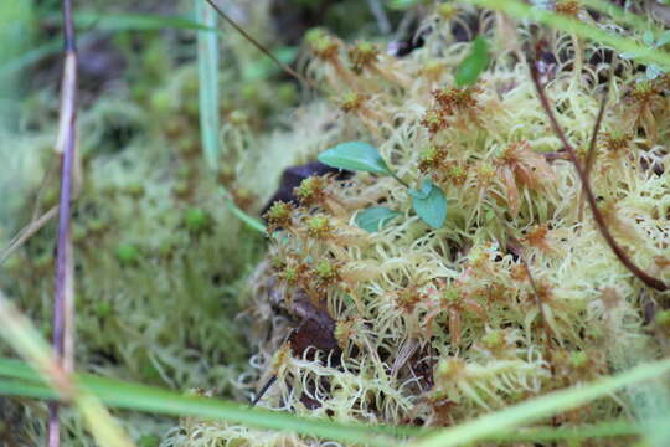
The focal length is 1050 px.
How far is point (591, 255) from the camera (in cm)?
24.1
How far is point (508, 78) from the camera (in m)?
0.286
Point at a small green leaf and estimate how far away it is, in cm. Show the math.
Location: (355, 158)
Endpoints: (320, 153), (390, 169)
Size in pixels = √((390 − 320)² + (169 − 153)²) = 72 px
Real size ≈ 1.8 cm
Depth = focal length × real size ÷ size in pixels = 1050 × 1.8 ÷ 72 = 26.2 cm
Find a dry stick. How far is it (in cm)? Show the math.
Location: (588, 191)
Endpoints: (529, 65), (660, 291)
Size in pixels = √((660 − 529)² + (291 − 65)²) = 261 px
Real size ≈ 5.7 cm
Depth = focal length × real size ÷ size in pixels = 1050 × 5.7 ÷ 261 = 22.9 cm
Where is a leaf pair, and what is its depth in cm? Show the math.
Location: (377, 165)
Endpoints: (328, 149), (443, 224)
Size in pixels = √((443 − 328)² + (224 − 149)²) = 137 px
Real size ≈ 3.5 cm
Depth = focal length × real size ÷ size in pixels = 1050 × 3.5 ÷ 137 = 26.8 cm
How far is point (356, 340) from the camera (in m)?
0.251
